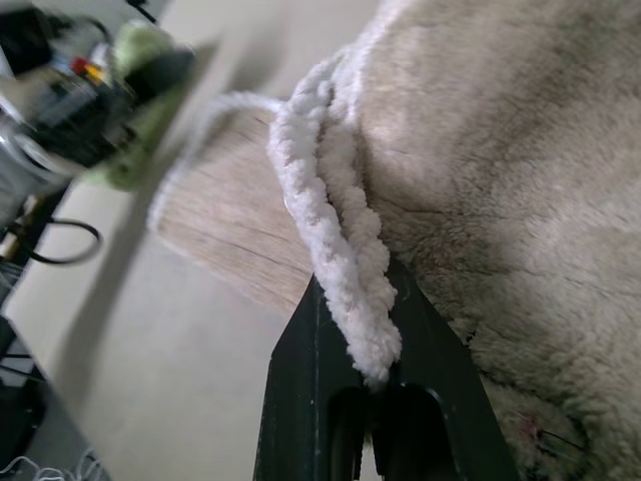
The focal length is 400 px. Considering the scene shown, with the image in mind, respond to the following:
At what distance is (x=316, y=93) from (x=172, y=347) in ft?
0.522

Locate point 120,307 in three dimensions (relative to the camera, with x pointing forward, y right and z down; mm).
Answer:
(268, -134, 46)

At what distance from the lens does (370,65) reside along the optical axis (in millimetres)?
92

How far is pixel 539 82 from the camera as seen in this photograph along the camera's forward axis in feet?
0.241

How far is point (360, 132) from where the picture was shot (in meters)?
0.092

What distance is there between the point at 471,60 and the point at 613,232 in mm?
41

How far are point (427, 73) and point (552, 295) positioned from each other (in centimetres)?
5.0

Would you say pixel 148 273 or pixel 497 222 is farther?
pixel 148 273

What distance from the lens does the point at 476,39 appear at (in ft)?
0.243

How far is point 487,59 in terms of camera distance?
7.4cm

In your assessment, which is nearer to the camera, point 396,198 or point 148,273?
point 396,198

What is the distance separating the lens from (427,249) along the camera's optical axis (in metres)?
0.087

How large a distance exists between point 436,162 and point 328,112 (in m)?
0.033

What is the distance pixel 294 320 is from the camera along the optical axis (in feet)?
0.211

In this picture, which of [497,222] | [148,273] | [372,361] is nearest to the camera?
[372,361]

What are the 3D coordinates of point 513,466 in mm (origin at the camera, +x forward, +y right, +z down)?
(52, 26, 30)

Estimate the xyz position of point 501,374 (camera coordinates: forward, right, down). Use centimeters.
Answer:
(7.3, 3.4, 2.5)

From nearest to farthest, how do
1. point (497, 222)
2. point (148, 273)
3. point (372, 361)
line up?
1. point (372, 361)
2. point (497, 222)
3. point (148, 273)

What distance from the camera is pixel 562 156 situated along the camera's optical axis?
0.246ft

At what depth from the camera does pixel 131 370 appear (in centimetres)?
22.9

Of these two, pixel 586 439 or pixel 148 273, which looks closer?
pixel 586 439

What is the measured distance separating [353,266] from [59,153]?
260mm
